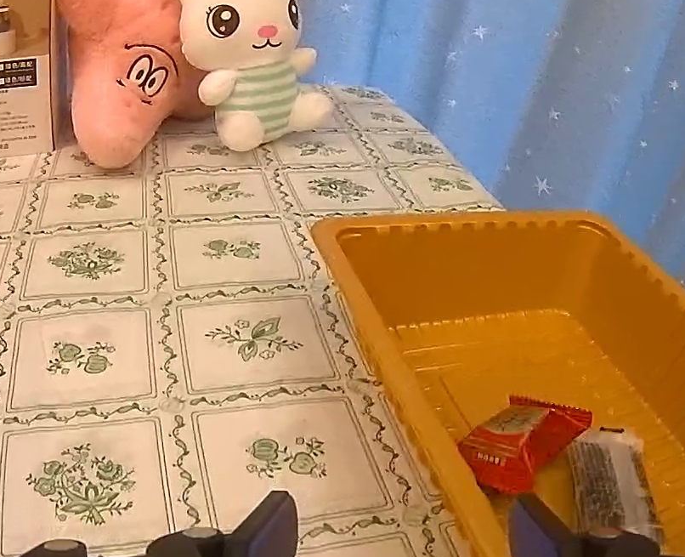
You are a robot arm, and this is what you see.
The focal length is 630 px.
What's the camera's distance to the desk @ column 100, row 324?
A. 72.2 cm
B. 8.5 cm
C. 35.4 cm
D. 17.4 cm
C
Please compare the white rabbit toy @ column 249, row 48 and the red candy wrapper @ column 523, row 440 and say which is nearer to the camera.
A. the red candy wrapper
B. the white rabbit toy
A
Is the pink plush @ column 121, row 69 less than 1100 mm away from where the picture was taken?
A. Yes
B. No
A
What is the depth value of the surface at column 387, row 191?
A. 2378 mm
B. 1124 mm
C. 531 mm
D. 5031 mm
C
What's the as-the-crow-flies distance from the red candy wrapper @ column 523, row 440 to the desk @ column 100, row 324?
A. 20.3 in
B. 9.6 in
B
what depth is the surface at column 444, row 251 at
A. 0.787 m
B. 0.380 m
B
